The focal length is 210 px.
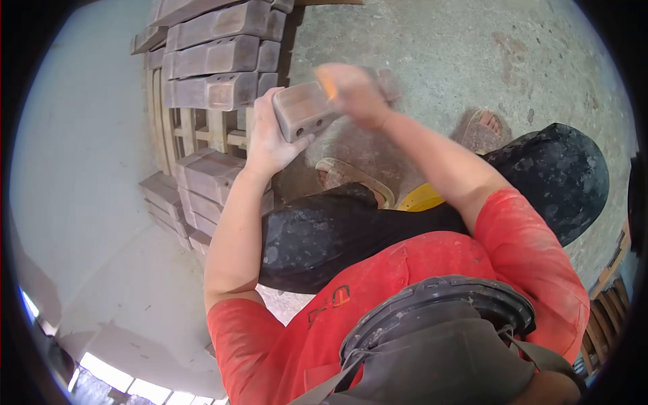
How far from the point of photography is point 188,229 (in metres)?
0.681

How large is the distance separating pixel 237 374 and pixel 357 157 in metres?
0.568

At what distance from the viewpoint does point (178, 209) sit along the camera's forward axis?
64.6 cm

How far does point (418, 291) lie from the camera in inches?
3.59

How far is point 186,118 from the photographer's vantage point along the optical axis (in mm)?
593

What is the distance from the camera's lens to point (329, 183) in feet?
1.943

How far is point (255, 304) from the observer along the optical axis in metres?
0.249

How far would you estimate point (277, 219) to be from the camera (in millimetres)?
337

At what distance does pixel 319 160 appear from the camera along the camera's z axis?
2.067 feet

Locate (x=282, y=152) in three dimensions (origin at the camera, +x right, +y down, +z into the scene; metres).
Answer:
(-0.067, -0.075, 0.287)

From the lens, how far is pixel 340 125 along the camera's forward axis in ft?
1.811

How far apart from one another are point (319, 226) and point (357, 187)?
0.220 meters

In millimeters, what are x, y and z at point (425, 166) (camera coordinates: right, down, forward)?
(155, -60, 303)

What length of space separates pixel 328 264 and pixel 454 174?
248 millimetres

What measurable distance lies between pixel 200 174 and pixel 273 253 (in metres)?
0.344

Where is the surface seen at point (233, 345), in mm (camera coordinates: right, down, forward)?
(-108, 162, 179)

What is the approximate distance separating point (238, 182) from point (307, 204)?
0.143 metres
